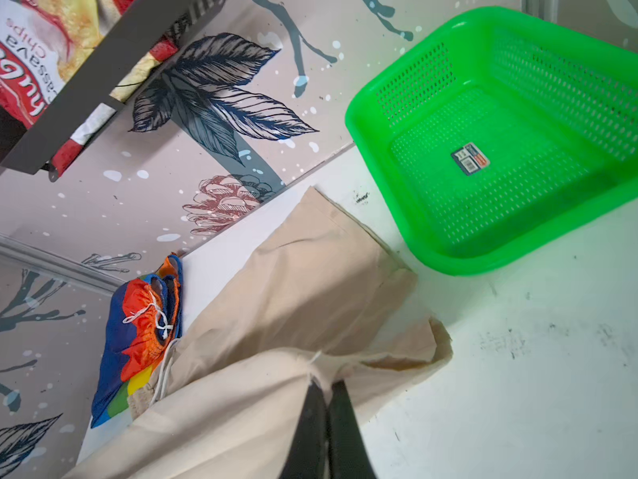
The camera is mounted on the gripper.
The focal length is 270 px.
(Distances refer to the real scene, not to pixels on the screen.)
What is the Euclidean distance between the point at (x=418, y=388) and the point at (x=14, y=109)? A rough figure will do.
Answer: My estimate is 64 cm.
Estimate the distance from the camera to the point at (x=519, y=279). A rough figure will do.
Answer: Approximately 30 cm.
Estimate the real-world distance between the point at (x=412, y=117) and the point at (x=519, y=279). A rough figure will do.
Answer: Around 33 cm, point to point.
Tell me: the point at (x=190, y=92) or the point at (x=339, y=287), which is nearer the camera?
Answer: Pretty sure it's the point at (x=339, y=287).
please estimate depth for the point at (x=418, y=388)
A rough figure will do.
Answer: Maybe 31 cm.
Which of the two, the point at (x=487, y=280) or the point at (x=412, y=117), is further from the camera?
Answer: The point at (x=412, y=117) is the more distant one.
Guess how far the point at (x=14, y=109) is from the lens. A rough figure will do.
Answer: Roughly 39 cm from the viewpoint.
